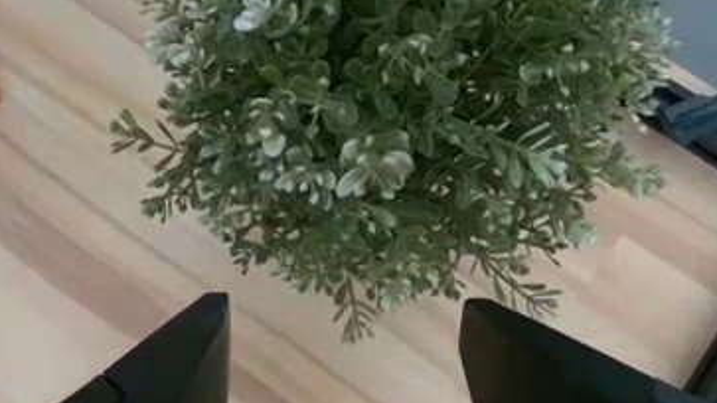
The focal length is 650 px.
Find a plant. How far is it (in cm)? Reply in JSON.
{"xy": [409, 50], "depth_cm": 17.0}
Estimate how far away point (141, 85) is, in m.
0.391
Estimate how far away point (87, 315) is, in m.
0.370
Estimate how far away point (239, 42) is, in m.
0.186
